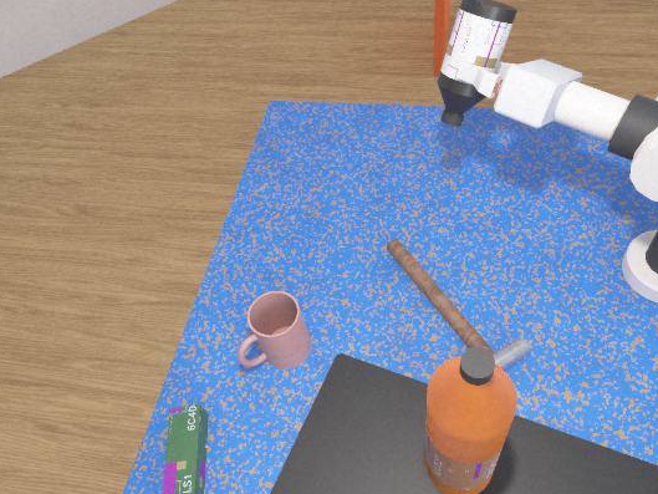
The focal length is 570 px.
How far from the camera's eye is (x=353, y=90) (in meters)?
2.252

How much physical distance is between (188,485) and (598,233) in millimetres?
734

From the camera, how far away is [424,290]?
883mm

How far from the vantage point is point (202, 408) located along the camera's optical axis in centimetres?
80.5

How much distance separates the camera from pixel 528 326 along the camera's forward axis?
84.3 centimetres

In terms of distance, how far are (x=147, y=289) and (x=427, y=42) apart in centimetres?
149.5

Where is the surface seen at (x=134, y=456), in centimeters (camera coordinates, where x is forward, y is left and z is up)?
(149.2, 50.4, -54.4)

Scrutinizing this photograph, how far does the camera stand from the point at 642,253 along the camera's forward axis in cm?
85.1

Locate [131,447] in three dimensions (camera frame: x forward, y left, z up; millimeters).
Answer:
(1507, 518, -526)

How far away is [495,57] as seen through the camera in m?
0.719

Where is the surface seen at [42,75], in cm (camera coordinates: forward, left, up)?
(258.4, 125.8, 75.5)

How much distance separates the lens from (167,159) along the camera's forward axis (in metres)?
2.152

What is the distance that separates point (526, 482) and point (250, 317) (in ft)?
1.396

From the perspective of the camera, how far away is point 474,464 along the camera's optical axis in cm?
59.5

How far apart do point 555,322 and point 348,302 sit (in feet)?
1.040

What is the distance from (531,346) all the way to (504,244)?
0.188 m

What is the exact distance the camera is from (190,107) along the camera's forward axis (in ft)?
7.603
